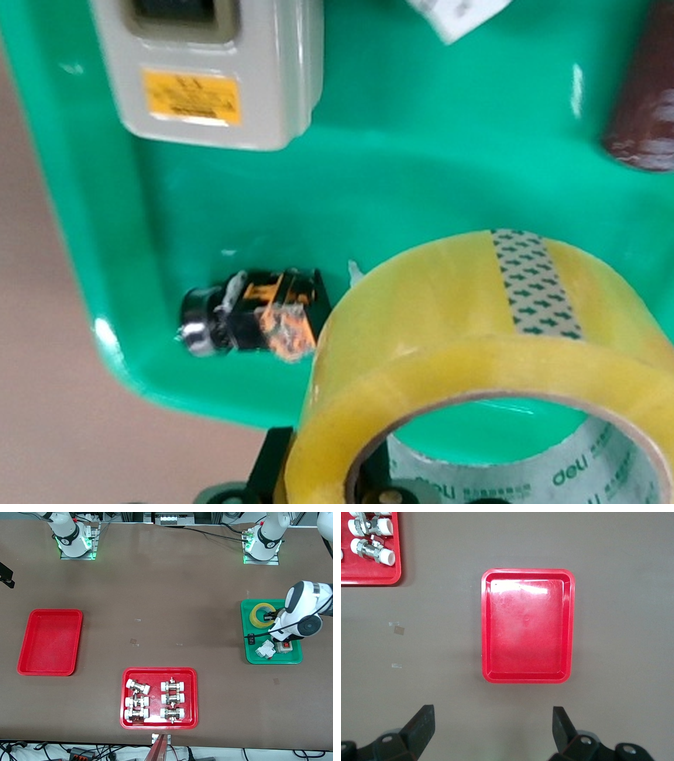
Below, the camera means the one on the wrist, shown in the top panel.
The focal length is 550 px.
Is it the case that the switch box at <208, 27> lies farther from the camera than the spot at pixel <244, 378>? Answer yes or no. No
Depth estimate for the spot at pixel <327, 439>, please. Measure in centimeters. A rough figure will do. 12 centimeters.
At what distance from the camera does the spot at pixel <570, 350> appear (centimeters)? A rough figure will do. Close to 11 centimeters.
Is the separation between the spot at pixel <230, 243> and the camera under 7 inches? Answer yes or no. No
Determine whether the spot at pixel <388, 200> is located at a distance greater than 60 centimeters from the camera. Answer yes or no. No
